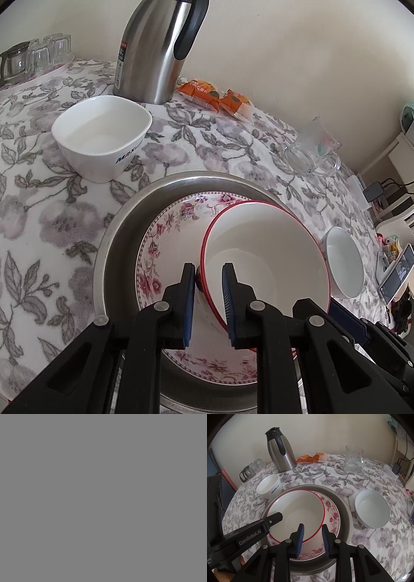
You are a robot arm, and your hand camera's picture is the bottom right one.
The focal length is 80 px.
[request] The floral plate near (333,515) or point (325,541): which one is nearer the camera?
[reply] point (325,541)
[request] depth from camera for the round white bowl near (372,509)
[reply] about 0.183 meters
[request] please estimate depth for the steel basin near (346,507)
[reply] about 0.167 meters
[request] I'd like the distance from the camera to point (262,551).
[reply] about 0.056 meters
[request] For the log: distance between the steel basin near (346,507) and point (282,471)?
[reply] about 0.389 meters
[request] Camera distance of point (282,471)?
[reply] about 0.397 meters
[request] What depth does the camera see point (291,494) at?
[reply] about 0.174 meters
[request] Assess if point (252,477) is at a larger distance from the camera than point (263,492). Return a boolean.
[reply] true
